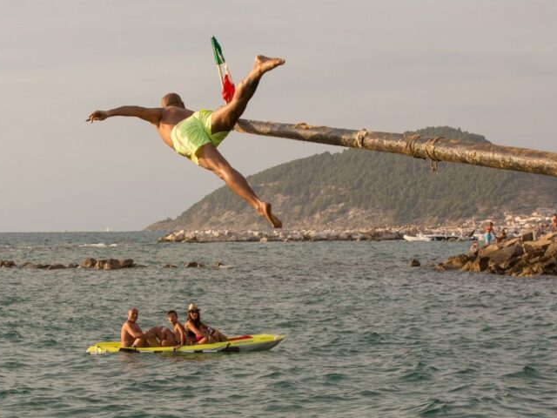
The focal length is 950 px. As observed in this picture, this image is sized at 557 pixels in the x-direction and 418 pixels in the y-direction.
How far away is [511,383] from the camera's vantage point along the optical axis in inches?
827

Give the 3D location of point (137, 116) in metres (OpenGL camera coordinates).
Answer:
(-0.78, 0.52, -5.33)

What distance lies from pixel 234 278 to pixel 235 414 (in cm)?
4180

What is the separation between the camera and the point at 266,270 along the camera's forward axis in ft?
229

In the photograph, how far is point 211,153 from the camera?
511 cm

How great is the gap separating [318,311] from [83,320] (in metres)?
9.26

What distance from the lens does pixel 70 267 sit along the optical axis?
73556 mm

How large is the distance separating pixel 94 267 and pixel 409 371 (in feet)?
176

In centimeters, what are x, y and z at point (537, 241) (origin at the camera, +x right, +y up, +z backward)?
(1599, -202, -5806)

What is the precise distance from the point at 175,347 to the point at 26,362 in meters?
4.02

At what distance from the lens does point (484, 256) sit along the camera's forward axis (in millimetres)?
60193

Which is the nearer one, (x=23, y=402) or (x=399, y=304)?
(x=23, y=402)

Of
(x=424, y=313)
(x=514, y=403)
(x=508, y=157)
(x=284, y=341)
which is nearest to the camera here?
(x=508, y=157)

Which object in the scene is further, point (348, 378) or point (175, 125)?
point (348, 378)

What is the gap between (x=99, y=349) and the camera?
87.6 ft

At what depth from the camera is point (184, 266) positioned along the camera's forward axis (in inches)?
2938

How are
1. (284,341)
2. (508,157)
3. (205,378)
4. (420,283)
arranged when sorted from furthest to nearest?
1. (420,283)
2. (284,341)
3. (205,378)
4. (508,157)

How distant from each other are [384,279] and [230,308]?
17.0 m

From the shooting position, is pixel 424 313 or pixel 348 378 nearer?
pixel 348 378

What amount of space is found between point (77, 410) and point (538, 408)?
30.1 ft

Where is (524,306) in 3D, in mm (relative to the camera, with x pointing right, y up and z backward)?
(9748, -3884, -37300)

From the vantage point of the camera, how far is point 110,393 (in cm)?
2113

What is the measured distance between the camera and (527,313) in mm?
34910
